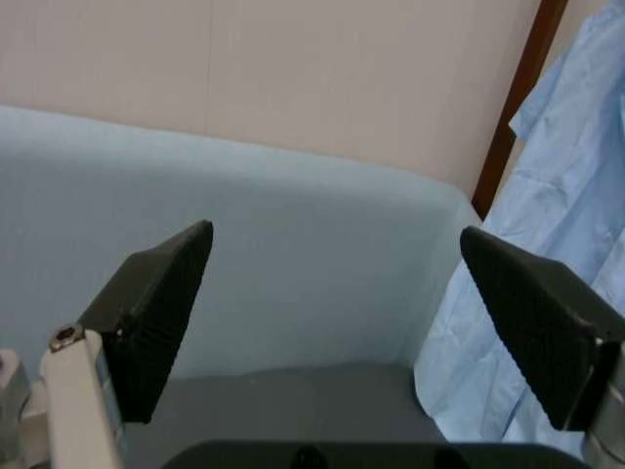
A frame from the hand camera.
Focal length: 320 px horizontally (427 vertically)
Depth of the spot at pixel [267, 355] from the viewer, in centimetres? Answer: Its depth is about 75.3 centimetres.
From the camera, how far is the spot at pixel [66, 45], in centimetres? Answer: I'd estimate 51.6 centimetres.
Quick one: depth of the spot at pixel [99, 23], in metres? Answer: Maybe 0.513 metres.
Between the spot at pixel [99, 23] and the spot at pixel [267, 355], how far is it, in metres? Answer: Close to 0.581 metres.
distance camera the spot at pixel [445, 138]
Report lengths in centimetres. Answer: It's about 79.1 centimetres away.
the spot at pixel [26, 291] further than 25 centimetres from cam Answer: yes
